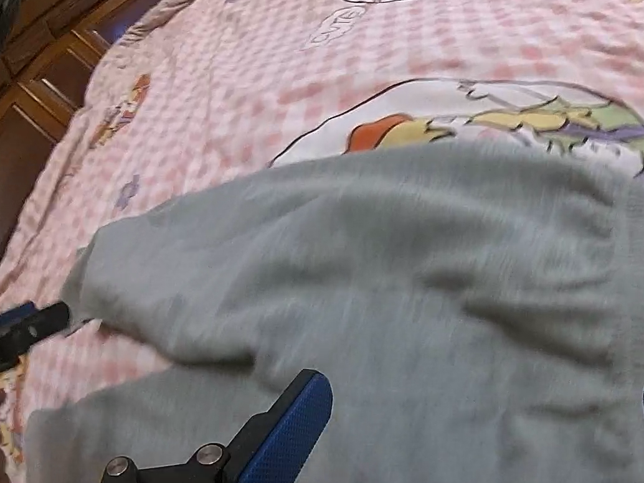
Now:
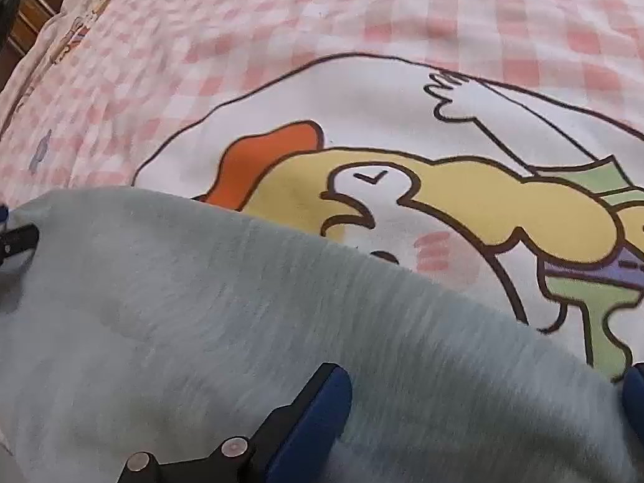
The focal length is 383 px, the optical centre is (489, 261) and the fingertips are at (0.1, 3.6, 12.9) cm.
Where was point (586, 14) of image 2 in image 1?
[529, 40]
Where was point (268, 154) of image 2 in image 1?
[382, 128]
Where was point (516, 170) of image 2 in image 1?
[513, 110]
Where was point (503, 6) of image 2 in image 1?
[483, 46]
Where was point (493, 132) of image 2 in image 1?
[498, 98]
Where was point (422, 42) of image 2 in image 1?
[446, 70]
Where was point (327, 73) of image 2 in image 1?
[400, 91]
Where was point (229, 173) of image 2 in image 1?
[358, 139]
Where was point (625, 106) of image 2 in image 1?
[559, 76]
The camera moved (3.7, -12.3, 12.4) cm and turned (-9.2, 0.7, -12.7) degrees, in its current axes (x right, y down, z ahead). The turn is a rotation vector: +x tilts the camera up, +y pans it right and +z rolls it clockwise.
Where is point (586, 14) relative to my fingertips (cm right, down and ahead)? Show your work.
Same point in image 1: (529, 40)
Lens distortion: too large to triangulate
Depth ≈ 19.0 cm
Right of the camera ≈ 5.8 cm
Down from the camera ≈ -14.8 cm
Offset = (right, down, depth) - fingertips = (5.8, -14.8, 19.0) - (0.1, 3.6, 12.9) = (5.7, -18.4, 6.1) cm
Between the fingers? no
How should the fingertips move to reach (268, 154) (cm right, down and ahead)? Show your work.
Same point in image 1: (382, 128)
Lens distortion: too large to triangulate
Depth ≈ 14.2 cm
Right of the camera ≈ -9.7 cm
Down from the camera ≈ -4.7 cm
Offset = (right, down, depth) - fingertips = (-9.7, -4.7, 14.2) - (0.1, 3.6, 12.9) = (-9.8, -8.3, 1.3) cm
Between the fingers? no
